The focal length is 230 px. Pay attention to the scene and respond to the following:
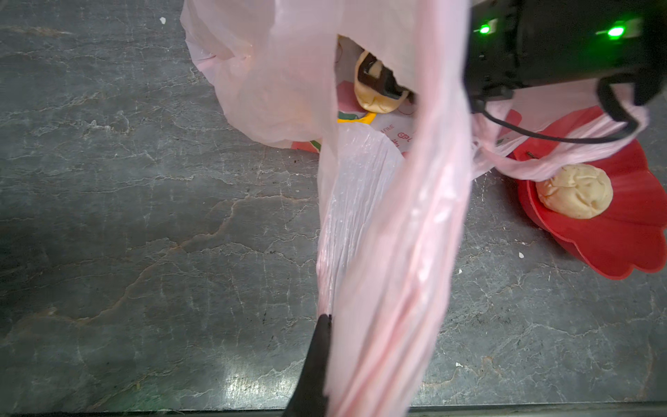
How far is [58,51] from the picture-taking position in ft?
0.832

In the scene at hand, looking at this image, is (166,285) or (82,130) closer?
(166,285)

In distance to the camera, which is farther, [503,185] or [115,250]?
[503,185]

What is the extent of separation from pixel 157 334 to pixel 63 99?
0.244 meters

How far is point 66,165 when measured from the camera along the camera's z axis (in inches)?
8.82

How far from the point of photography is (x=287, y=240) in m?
0.248

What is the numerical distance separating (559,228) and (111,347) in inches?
20.80

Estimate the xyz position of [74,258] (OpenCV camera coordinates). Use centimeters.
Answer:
(-22.8, 5.0, 20.5)

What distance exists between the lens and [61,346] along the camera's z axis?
0.187 meters

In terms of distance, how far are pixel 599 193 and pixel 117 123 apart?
0.553 metres

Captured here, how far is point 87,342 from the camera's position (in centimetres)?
19.1

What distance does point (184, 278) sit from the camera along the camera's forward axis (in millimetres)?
219

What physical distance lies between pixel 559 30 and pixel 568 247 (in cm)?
26.8

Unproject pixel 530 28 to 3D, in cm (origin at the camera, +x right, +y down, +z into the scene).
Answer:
(10.8, -8.7, 12.8)

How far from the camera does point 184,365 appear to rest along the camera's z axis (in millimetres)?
200

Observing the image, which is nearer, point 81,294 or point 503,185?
point 81,294

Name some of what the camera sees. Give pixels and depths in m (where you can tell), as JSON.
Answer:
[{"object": "bench", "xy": [144, 216], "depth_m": 0.226}, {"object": "beige fruit", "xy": [576, 191], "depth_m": 0.288}, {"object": "red plate", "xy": [621, 238]}, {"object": "plastic bag", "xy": [360, 188]}]

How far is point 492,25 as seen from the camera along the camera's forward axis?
0.143 meters
